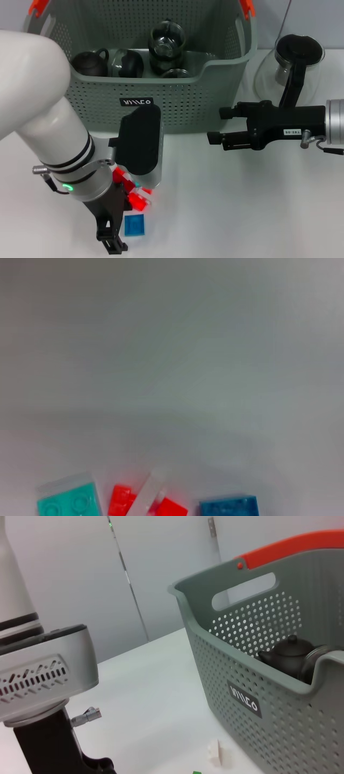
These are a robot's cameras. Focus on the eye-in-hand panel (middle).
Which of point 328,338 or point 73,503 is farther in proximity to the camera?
point 328,338

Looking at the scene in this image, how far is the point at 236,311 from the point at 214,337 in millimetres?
24

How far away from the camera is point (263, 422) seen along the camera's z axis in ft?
0.671

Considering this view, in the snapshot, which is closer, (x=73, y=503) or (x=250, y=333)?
(x=73, y=503)

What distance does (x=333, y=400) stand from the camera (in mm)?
210

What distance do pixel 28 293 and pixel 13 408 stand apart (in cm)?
7.5

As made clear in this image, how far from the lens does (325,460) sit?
0.663ft

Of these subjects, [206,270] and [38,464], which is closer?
[38,464]

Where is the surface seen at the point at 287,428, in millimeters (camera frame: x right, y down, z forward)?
(74, 25, 205)

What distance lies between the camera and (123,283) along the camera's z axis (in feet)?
0.713

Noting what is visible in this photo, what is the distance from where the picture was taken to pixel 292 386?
8.28 inches

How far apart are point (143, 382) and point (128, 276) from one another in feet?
0.240

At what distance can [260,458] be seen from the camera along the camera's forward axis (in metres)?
0.200

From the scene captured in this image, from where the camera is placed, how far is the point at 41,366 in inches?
7.99

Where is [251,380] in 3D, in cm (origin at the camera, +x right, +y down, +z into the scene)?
(5.3, -0.6, 21.0)

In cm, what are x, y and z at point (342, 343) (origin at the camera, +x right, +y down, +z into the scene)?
(11.5, -3.0, 21.9)

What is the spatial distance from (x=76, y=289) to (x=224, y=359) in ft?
0.350

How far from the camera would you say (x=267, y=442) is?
7.96 inches

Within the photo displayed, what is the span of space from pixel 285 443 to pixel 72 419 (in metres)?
0.131

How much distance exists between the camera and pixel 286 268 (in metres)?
0.227
